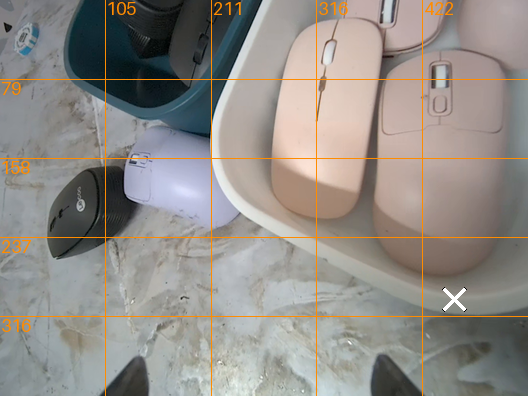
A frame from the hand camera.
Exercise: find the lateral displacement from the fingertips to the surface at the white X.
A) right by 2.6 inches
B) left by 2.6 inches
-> A
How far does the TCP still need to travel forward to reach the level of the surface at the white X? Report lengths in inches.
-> 0.8 inches
